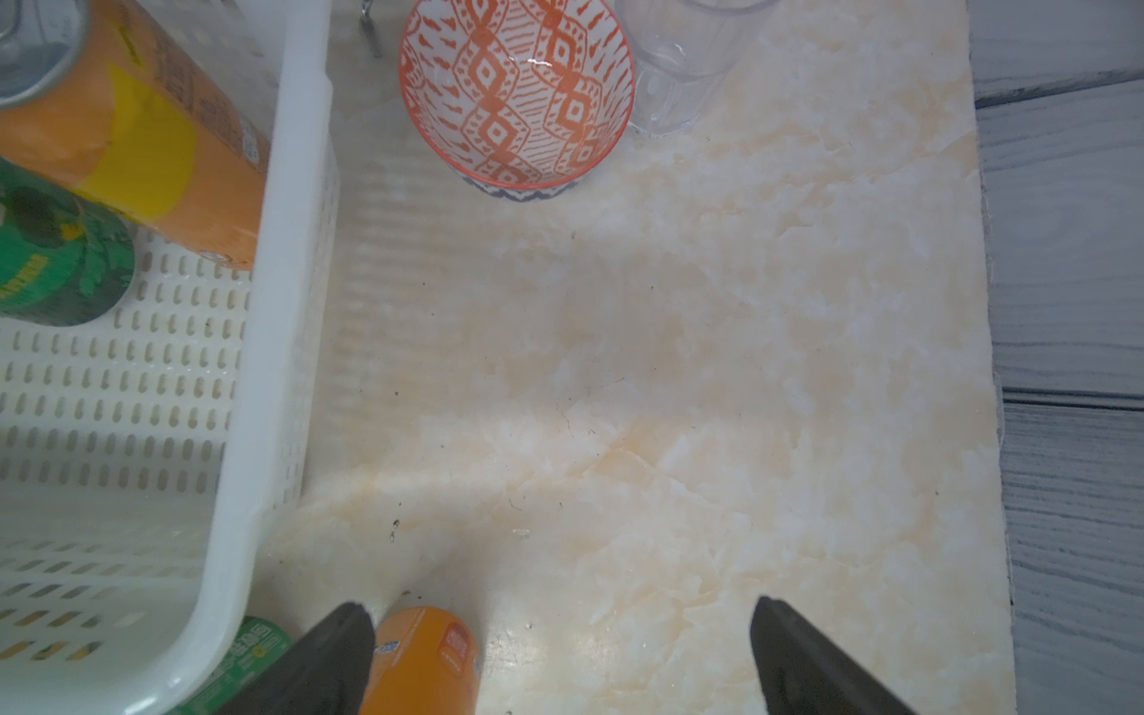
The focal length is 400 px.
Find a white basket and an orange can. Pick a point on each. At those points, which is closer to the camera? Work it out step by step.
White basket: at (133, 517), depth: about 20.4 cm
Orange can: at (117, 120), depth: about 12.6 cm
Depths: 12.6 < 20.4
Closer to the camera: orange can
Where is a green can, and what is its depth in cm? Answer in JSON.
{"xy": [93, 264], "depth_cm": 19.3}
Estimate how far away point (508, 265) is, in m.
0.243
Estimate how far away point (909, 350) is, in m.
0.263
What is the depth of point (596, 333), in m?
0.244
